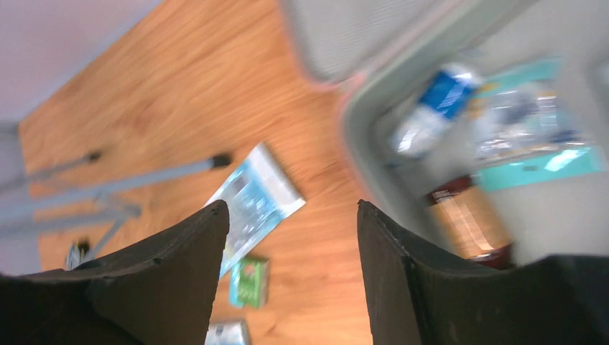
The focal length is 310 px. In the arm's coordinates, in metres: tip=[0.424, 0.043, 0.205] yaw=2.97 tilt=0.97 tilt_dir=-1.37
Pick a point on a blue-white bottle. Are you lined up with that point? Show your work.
Blue-white bottle: at (455, 83)
Going straight down, the gripper lands at: (383, 188)
Offset right in the image: about 0.069 m
Offset up in the image: about 0.087 m
Image right, in the arm's axes = (cos(yaw), sin(yaw)) = (cos(2.97), sin(2.97)) = (-0.985, 0.171)
Image up, in the arm's axes = (-sin(yaw), cos(yaw)) = (-0.171, -0.985)
Move = offset right * image right + offset up * image up = 0.069 * (-0.985, 0.171) + 0.087 * (-0.171, -0.985) = (-0.083, -0.074) m
New position = tip + move = (0.424, 0.043) + (-0.083, -0.074) = (0.341, -0.031) m
Distance to move = sqrt((-0.083)^2 + (-0.074)^2) = 0.111 m
Lined up (within 0.02 m)? 0.111 >= 0.02, so no
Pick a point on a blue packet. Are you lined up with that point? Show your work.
Blue packet: at (263, 199)
Going straight down, the gripper lands at: (383, 188)
Offset right in the image: about -0.142 m
Offset up in the image: about -0.017 m
Image right, in the arm's axes = (cos(yaw), sin(yaw)) = (cos(2.97), sin(2.97)) = (-0.985, 0.171)
Image up, in the arm's axes = (-sin(yaw), cos(yaw)) = (-0.171, -0.985)
Move = offset right * image right + offset up * image up = -0.142 * (-0.985, 0.171) + (-0.017) * (-0.171, -0.985) = (0.143, -0.008) m
New position = tip + move = (0.424, 0.043) + (0.143, -0.008) = (0.567, 0.035) m
Distance to move = sqrt(0.143^2 + (-0.008)^2) = 0.143 m
Lined up (within 0.02 m)? 0.143 >= 0.02, so no
